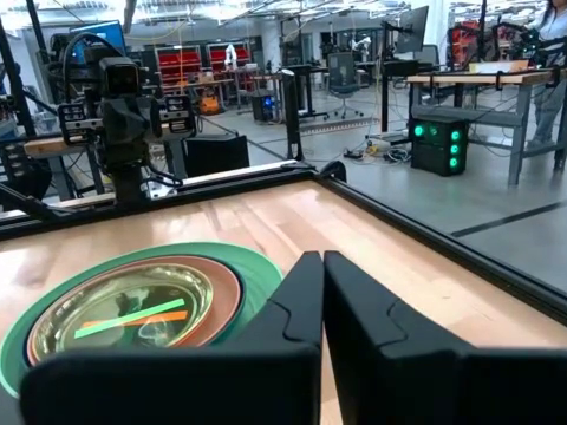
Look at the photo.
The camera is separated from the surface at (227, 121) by 4.99 m.
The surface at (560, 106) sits 3.66 m from the camera.
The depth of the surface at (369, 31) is 4.97 m.
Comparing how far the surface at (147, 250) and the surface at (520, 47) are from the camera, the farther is the surface at (520, 47).
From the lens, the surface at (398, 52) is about 4.18 m away.
